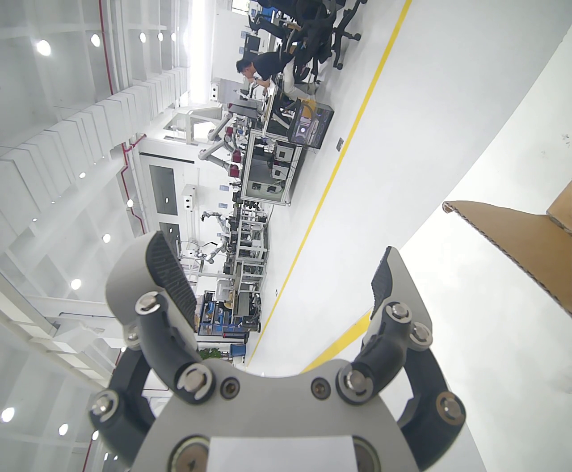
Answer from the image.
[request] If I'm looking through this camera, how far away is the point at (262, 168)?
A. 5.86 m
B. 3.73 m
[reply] B
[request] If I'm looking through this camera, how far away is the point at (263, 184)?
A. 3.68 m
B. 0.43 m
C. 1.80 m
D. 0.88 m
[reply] A
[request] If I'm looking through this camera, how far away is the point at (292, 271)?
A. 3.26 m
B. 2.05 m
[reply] A
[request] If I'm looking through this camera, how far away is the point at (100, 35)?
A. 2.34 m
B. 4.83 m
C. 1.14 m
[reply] B
